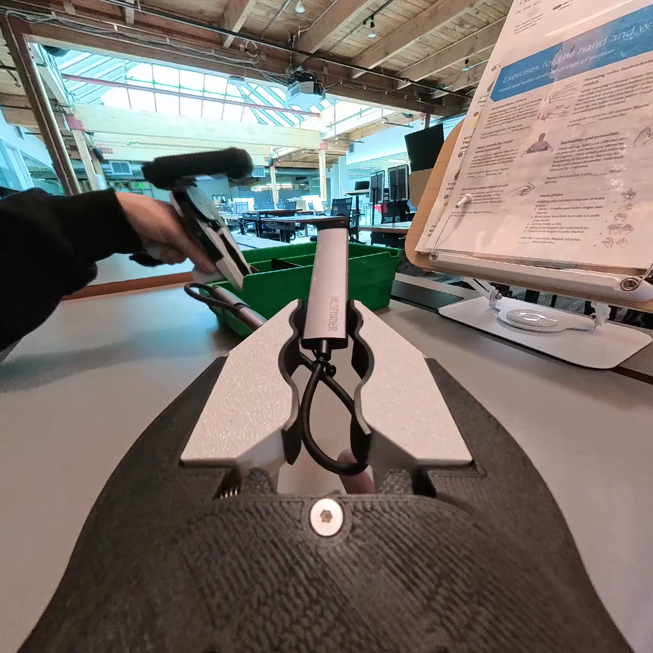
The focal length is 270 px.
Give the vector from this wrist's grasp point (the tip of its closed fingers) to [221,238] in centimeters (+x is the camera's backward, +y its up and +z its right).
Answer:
(-23.2, 10.9, -14.7)

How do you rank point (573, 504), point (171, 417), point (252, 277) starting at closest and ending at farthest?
point (171, 417), point (573, 504), point (252, 277)

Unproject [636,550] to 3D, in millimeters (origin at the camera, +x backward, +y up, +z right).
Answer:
(-146, -119, 165)

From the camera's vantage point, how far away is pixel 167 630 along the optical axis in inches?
1.50

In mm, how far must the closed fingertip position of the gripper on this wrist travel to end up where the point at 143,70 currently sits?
7311

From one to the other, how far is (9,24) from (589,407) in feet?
19.682

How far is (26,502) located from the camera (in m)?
0.182

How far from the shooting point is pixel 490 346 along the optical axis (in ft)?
1.165

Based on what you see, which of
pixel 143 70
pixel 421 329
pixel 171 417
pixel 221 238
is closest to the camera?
pixel 171 417

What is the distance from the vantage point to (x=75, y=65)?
4.396 metres

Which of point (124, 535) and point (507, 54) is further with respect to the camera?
point (507, 54)

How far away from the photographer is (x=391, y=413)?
74 mm

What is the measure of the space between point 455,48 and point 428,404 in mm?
7287

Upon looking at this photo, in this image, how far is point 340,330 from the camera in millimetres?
126

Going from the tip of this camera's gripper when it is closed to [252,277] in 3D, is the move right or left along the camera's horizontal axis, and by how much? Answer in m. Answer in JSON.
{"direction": "left", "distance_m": 0.087}

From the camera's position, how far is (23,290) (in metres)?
0.277

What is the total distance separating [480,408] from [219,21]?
6.261m

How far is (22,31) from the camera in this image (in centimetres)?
321.9

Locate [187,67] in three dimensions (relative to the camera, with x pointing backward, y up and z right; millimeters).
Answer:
(-4128, 3897, -2098)

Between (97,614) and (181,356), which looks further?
(181,356)

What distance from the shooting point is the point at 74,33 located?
3.461 metres

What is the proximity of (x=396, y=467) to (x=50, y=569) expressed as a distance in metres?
0.207

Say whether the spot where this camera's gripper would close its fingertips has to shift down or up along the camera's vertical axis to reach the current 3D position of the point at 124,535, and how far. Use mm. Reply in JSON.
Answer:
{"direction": "down", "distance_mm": 53}

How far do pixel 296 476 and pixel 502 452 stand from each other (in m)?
0.161

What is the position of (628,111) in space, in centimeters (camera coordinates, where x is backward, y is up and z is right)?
(-27.0, 21.2, 29.7)

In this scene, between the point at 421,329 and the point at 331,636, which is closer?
the point at 331,636

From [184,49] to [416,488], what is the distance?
19.674ft
